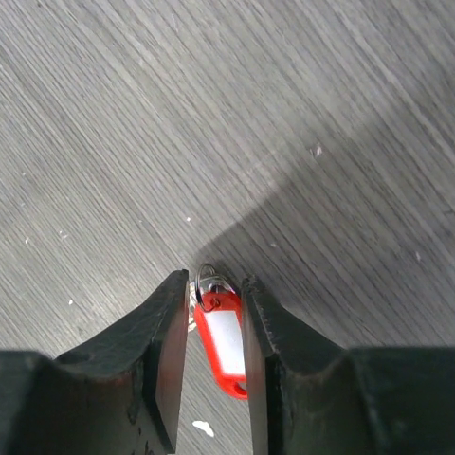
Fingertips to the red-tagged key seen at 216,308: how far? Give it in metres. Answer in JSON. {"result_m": 0.010}
